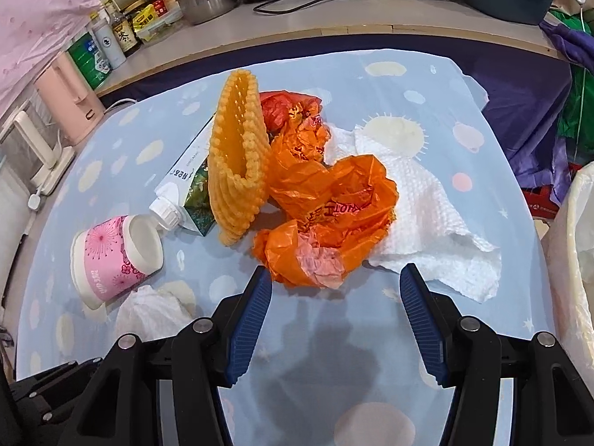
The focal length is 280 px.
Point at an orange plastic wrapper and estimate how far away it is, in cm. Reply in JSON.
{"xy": [339, 208], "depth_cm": 17.5}
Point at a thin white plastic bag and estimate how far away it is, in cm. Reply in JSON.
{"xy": [150, 314], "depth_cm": 13.7}
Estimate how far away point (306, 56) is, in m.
0.413
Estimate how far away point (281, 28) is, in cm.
41.0
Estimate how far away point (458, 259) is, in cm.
16.9
